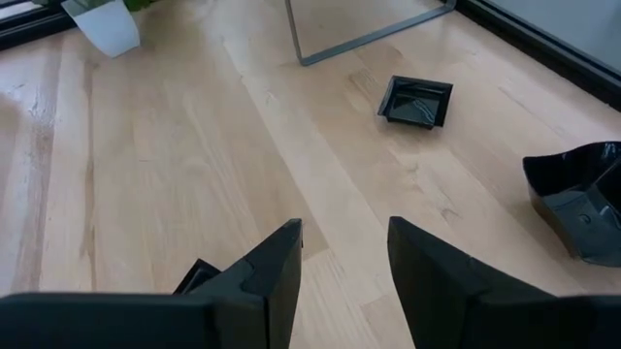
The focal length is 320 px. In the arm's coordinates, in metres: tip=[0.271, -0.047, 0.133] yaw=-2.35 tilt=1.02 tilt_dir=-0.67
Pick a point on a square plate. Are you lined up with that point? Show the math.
Square plate: pixel (418, 102)
Where the gripper would land if it went straight down: (360, 322)
Gap right in the picture: about 0.076 m
Gap up in the picture: about 0.202 m
Picture right, in the arm's axes = (cos(yaw), sin(yaw)) = (cos(-2.35), sin(-2.35)) = (-0.703, -0.711)
Picture up, in the arm's axes = (-sin(yaw), cos(yaw)) = (0.711, -0.703)
Move = gap right * picture right + gap up * picture up = 0.076 * (-0.703, -0.711) + 0.202 * (0.711, -0.703) = (0.090, -0.196) m
New position = tip + move = (0.271, -0.047) + (0.090, -0.196) = (0.361, -0.243) m
Length of the move = sqrt(0.090^2 + (-0.196)^2) = 0.216 m
Lined up (within 0.02 m)? 0.216 >= 0.02, so no
